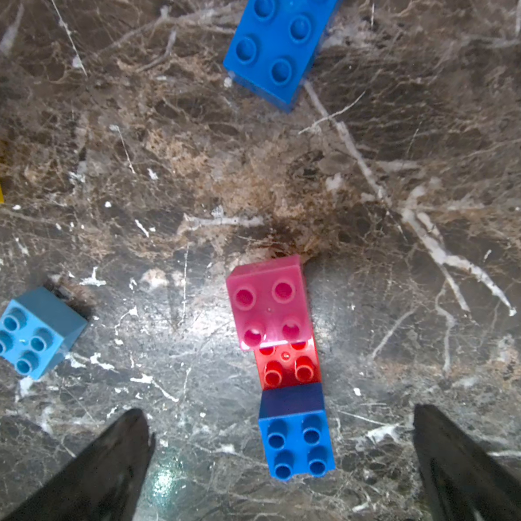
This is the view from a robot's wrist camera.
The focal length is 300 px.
Q1. The long blue brick located at x=280, y=39: how do the jaws need to move on all three axes to get there?
A1. Left: 0.1 in; up: 4.2 in; forward: 3.2 in

Q2. Can you tell me the distance from the gripper's fingers to the light blue small brick located at x=34, y=332?
A2. Around 5.6 in

